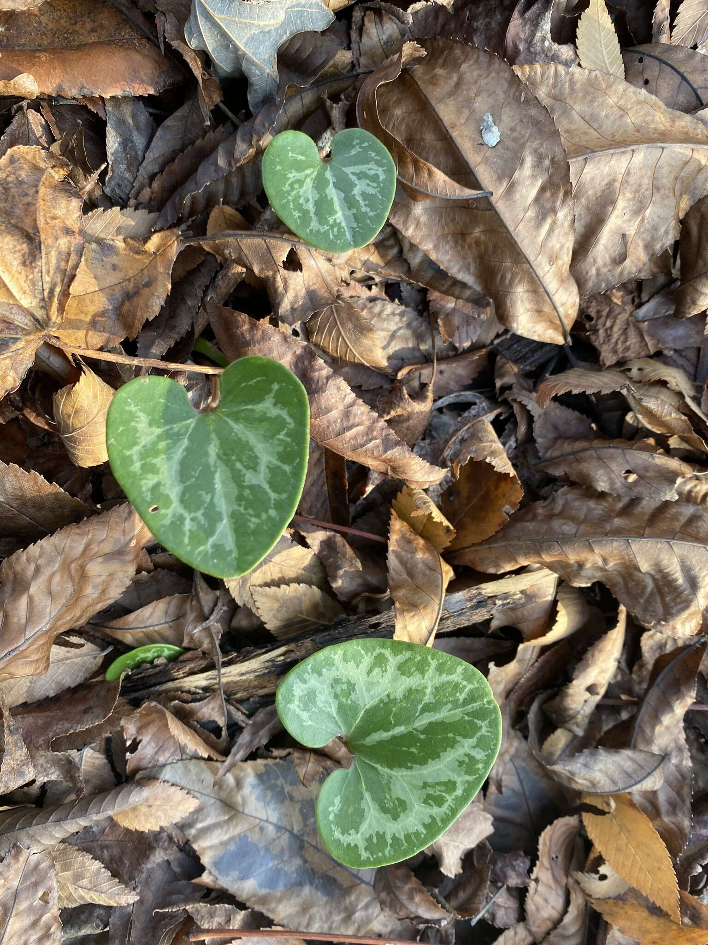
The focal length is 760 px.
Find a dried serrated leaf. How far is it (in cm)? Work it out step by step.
Location: (415, 583)
Endpoints: (394, 511), (424, 645)
Span in pixels = sqrt((424 - 394)^2 + (645 - 511)^2) = 137 px
Physical span: about 4.2 cm
Distance from the camera = focal length * physical span / span in pixels = 760 * 4.2 / 137 = 23.3 cm
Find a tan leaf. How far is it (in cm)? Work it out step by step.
Location: (502, 173)
Endpoints: (426, 40), (556, 343)
Span in pixels = sqrt((556 - 426)^2 + (343 - 40)^2) = 330 px
Physical span: about 9.7 cm
Distance from the camera = focal length * physical span / span in pixels = 760 * 9.7 / 330 = 22.3 cm
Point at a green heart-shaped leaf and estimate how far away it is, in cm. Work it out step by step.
Location: (392, 742)
Endpoints: (378, 640), (406, 857)
Span in pixels = sqrt((406 - 378)^2 + (857 - 640)^2) = 219 px
Physical span: about 5.9 cm
Distance from the camera = focal length * physical span / span in pixels = 760 * 5.9 / 219 = 20.5 cm
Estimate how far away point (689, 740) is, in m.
0.276
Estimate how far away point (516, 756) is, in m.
0.268
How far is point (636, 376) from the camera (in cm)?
25.6
